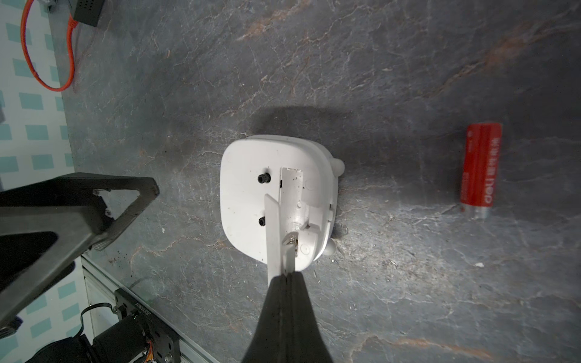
Prompt: Figure out the length of the battery.
Response: 5 cm

